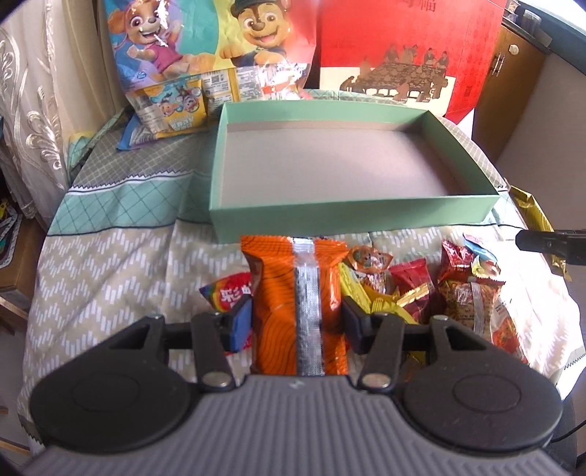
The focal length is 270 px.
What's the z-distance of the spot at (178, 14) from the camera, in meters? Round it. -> 0.30m
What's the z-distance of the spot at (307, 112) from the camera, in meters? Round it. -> 0.43m
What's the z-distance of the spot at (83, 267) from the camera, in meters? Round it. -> 0.27m
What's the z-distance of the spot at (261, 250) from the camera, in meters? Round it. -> 0.14m
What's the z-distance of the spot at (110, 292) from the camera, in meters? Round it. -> 0.25m
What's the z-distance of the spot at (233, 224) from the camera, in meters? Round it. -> 0.28m
